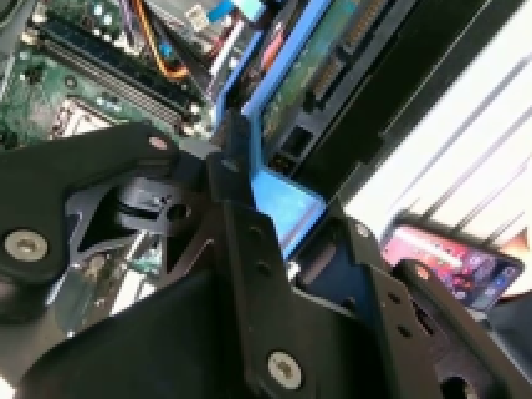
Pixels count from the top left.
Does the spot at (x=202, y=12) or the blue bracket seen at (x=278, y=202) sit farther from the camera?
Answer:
The spot at (x=202, y=12).
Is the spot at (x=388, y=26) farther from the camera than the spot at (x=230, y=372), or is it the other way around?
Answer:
The spot at (x=388, y=26).
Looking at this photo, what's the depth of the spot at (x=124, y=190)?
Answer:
10.1 cm.
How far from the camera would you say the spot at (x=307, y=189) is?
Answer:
12.7 cm.
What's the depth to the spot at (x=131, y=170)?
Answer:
9.6 cm.
